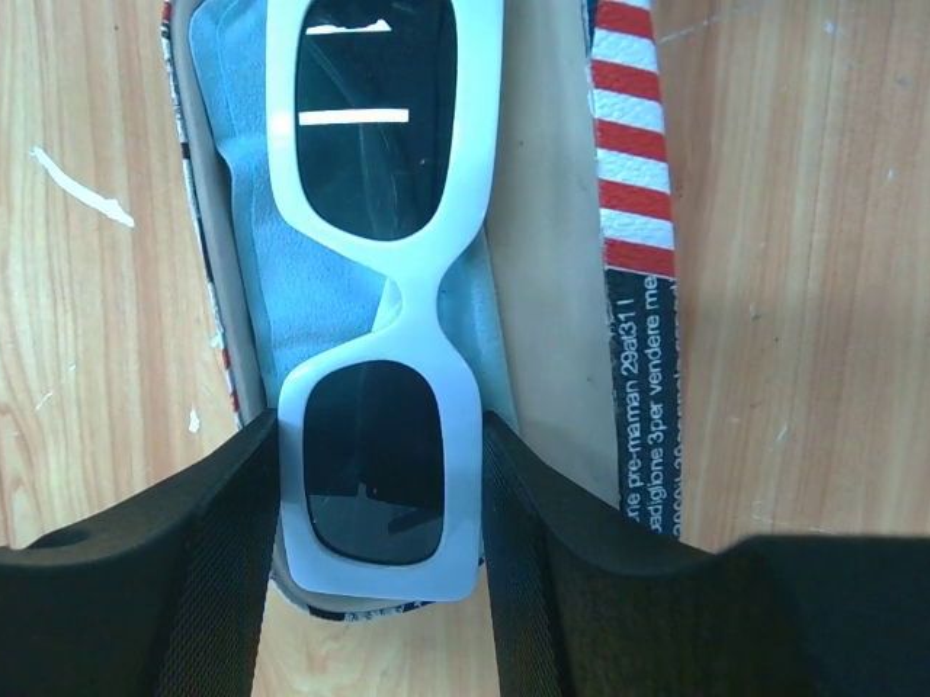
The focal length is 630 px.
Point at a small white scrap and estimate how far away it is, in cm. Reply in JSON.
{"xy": [106, 204], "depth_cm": 17.2}
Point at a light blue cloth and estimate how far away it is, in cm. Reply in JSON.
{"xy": [316, 298], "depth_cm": 13.5}
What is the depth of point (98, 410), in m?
0.187
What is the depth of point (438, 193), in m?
0.123
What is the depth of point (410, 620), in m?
0.187
